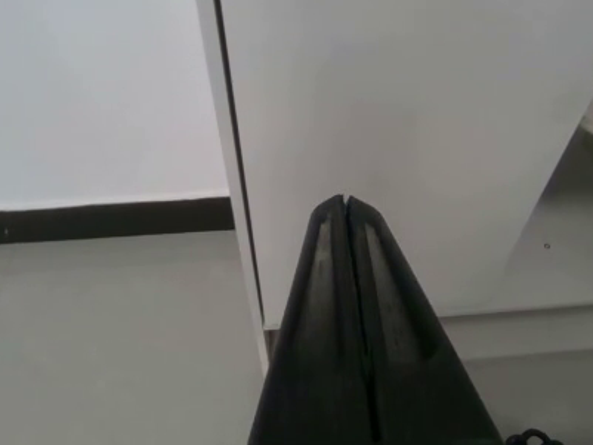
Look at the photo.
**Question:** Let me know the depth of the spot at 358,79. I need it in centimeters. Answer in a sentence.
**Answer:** Measured from the camera, the spot at 358,79 is 26.9 cm away.

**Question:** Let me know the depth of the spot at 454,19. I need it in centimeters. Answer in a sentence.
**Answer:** Measured from the camera, the spot at 454,19 is 25.0 cm away.

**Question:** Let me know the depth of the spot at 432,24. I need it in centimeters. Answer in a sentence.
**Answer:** Measured from the camera, the spot at 432,24 is 25.0 cm away.

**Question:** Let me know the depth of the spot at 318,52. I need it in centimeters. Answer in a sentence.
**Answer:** Measured from the camera, the spot at 318,52 is 25.4 cm away.

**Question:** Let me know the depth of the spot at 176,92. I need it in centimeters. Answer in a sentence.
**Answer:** Measured from the camera, the spot at 176,92 is 54.4 cm away.

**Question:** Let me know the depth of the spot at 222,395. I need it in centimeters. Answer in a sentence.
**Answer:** Measured from the camera, the spot at 222,395 is 56.9 cm away.

